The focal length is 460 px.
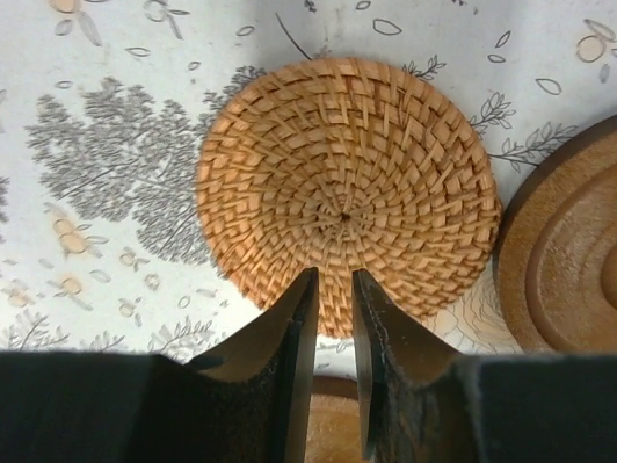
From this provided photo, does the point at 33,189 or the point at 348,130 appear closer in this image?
the point at 348,130

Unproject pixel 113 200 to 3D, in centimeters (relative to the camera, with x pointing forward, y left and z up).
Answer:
(18.1, 7.6, 1.2)

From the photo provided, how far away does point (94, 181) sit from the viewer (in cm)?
17.9

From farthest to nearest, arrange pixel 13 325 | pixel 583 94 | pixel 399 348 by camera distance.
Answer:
pixel 13 325 → pixel 583 94 → pixel 399 348

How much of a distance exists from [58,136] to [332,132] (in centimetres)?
10.4

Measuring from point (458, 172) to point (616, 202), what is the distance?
1.89 inches

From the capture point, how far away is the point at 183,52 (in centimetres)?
14.8

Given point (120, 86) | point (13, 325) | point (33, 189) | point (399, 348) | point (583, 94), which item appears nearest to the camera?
point (399, 348)

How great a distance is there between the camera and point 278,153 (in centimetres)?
15.1

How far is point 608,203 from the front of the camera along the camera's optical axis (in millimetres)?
132

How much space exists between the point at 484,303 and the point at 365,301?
8.0cm

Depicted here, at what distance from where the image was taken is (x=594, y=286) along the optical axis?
0.145 metres

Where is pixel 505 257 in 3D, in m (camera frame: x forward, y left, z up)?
(0.146, -0.065, -0.008)

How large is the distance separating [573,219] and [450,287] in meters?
0.047

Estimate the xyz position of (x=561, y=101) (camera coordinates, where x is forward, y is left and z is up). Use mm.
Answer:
(130, -76, 39)

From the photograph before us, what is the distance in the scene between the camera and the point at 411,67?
5.30 inches

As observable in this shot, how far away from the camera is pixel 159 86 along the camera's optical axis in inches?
6.10

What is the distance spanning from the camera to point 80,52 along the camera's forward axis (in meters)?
0.155

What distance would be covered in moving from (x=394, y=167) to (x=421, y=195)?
0.013 m

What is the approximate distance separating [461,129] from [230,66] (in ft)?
0.249

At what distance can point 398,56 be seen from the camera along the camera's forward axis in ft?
0.439

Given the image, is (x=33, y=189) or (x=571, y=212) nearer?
(x=571, y=212)
